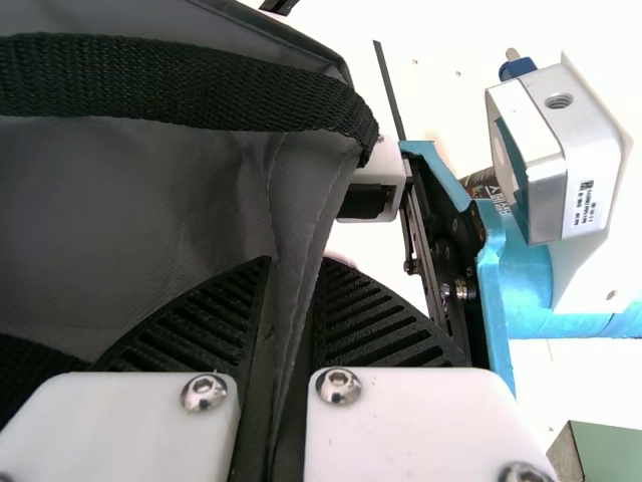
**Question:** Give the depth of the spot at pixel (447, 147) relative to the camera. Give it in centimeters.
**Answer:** 63.5

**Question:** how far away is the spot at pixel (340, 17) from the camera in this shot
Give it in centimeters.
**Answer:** 49.4

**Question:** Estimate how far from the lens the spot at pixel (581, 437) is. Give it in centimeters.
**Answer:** 81.8

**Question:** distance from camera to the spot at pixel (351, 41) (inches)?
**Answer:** 20.8

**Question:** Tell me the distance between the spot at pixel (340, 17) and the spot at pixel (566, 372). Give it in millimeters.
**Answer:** 701

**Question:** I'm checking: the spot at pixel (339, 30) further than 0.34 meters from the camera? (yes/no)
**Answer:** yes

